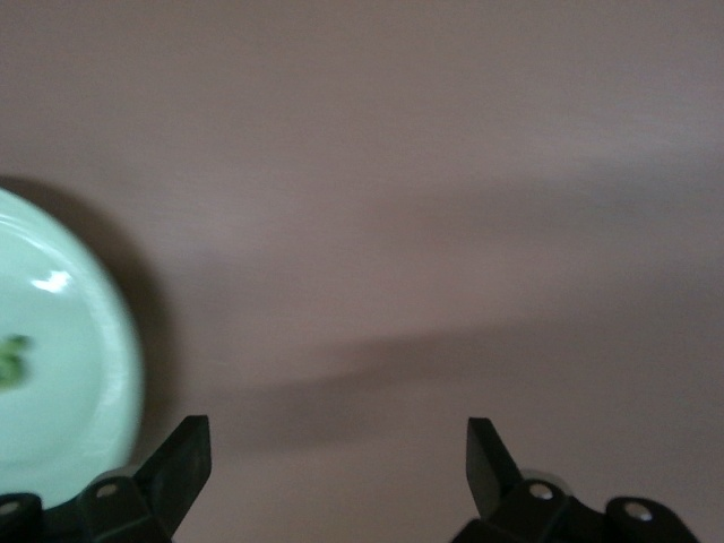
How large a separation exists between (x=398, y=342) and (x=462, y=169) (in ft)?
0.309

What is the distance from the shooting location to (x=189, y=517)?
25.0 cm

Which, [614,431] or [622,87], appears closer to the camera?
[622,87]

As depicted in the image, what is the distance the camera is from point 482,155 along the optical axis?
217 millimetres

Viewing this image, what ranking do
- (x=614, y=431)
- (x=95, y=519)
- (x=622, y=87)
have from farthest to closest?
(x=614, y=431) → (x=622, y=87) → (x=95, y=519)

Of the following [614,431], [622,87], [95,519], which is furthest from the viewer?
[614,431]

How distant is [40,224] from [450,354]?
0.214 meters

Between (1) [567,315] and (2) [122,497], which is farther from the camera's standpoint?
(1) [567,315]

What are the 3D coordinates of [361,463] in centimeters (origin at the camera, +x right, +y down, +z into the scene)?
(-0.2, 10.3, 24.1)

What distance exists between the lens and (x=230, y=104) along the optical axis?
220 millimetres

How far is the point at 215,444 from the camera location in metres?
0.243

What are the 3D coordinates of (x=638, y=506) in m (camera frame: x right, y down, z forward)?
(0.060, 0.051, 0.096)

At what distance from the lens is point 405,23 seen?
0.211m

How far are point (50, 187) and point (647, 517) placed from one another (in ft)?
0.928

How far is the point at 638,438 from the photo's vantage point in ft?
0.761

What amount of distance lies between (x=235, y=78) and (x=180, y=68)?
2.9 centimetres

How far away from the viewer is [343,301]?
0.230 metres

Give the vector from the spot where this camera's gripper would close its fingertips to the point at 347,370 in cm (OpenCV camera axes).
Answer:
(0.1, -1.2, 7.0)

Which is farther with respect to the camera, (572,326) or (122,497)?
(572,326)

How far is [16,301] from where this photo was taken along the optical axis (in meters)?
0.234

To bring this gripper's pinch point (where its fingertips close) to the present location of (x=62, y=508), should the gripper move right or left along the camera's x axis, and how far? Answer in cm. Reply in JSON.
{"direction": "left", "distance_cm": 6.3}

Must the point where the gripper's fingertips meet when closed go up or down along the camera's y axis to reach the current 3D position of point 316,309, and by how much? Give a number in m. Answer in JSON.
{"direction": "up", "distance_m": 0.045}

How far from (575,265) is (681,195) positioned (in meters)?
0.061

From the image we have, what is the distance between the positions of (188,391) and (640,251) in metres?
0.249

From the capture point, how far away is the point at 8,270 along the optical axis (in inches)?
9.12

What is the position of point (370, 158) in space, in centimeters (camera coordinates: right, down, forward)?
(0.2, -5.9, 22.0)

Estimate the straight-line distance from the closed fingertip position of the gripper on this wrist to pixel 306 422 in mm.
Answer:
80
